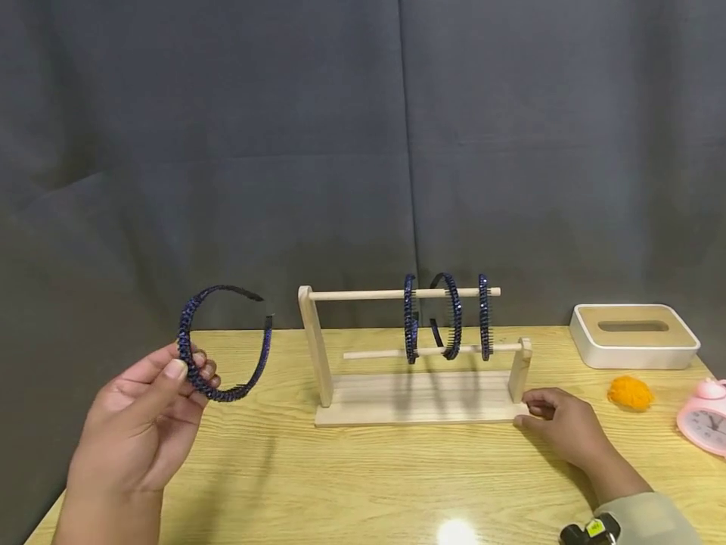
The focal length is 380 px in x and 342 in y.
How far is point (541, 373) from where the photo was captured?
2.049 feet

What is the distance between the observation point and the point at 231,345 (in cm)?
76.3

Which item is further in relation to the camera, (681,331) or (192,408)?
(681,331)

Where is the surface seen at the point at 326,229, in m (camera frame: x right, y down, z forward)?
(-0.059, -0.077, 0.638)

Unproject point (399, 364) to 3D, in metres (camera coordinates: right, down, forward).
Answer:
(0.066, 0.181, 0.674)

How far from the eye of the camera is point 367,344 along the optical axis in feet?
2.422

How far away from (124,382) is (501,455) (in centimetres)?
47.3

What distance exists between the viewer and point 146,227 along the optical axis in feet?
2.157

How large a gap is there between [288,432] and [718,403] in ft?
2.021

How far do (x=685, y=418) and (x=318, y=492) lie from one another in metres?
0.534

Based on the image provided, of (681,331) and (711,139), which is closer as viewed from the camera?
(711,139)

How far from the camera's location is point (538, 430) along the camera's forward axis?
0.511m

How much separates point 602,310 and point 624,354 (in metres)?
0.101

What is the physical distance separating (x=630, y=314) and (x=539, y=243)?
24.3cm

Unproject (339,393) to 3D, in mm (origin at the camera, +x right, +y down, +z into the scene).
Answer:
(-38, 222, 642)

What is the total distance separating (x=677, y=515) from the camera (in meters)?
0.366

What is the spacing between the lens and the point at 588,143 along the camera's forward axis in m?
0.497

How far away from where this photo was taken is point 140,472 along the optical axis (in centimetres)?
32.3

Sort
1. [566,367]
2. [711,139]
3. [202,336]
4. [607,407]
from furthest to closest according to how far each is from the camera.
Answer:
1. [202,336]
2. [566,367]
3. [607,407]
4. [711,139]

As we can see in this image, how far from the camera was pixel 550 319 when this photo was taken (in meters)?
0.706

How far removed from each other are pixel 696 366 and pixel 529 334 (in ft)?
0.922

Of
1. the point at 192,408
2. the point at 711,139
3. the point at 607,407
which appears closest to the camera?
the point at 192,408

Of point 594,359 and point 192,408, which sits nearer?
point 192,408
